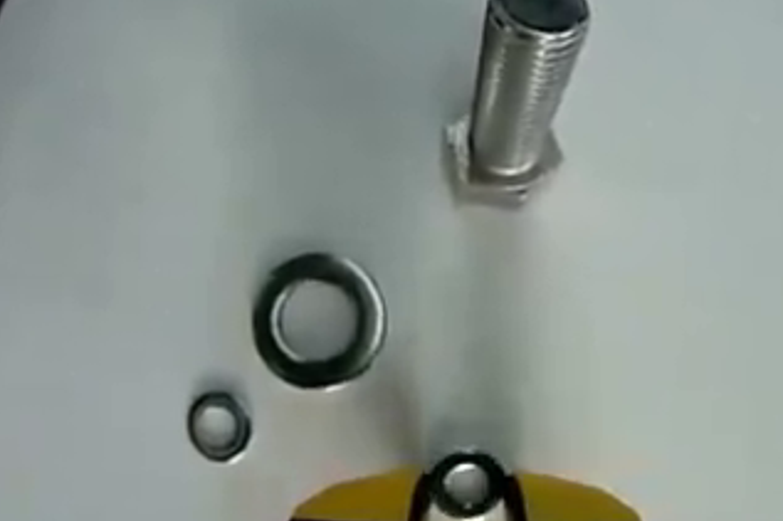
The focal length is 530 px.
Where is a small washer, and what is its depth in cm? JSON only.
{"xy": [312, 267], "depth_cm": 13.5}
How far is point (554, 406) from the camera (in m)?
0.126
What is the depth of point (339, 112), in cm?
15.0
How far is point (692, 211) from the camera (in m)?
0.143
